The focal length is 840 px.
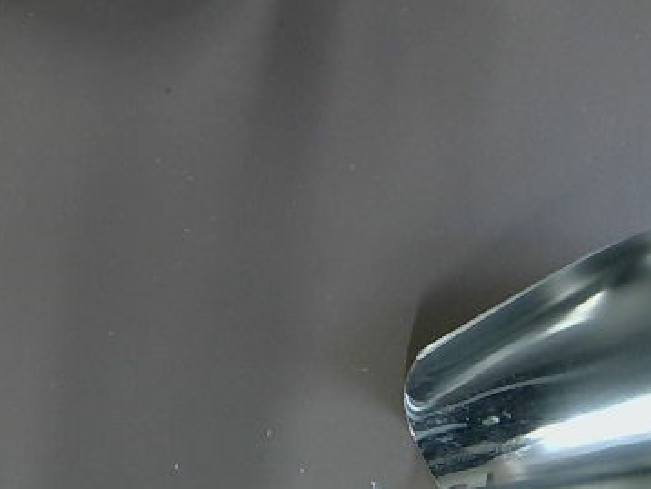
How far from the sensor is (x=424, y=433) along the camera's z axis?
1.054 feet

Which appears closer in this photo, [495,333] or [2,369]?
[495,333]

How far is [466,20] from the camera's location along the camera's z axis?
0.322m

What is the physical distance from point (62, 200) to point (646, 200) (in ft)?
0.739

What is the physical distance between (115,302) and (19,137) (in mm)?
75

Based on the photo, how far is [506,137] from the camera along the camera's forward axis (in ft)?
1.059

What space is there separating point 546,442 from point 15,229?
21.6cm

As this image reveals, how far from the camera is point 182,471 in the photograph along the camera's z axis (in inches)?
12.95

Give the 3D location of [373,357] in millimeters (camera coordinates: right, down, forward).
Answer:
(18, 43, 326)

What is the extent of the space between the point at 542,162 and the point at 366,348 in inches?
3.87

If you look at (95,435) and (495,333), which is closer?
(495,333)

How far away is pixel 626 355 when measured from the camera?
299mm

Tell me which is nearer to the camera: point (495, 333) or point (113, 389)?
point (495, 333)

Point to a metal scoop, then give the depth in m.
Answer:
(640, 386), 0.300 m

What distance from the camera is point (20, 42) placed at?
32.6 cm

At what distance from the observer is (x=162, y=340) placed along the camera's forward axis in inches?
12.91

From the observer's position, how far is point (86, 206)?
32.7 centimetres

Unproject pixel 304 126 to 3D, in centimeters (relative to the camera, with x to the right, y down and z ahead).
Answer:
(-0.8, -4.6, 32.4)
